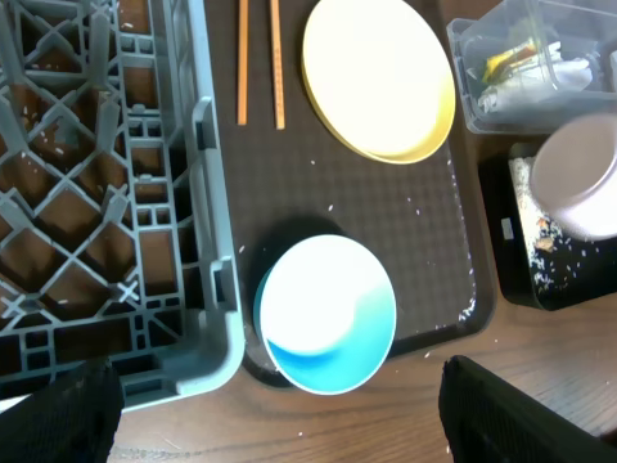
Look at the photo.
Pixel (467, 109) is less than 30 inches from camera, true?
Yes.
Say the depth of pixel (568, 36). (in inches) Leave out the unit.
23.0
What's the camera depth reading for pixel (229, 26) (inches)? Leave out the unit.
14.3
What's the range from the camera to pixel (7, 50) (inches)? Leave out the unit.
9.4
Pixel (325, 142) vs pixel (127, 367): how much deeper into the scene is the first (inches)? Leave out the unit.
4.9
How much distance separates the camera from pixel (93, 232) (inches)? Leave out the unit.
10.9
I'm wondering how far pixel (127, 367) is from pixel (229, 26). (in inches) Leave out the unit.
11.5
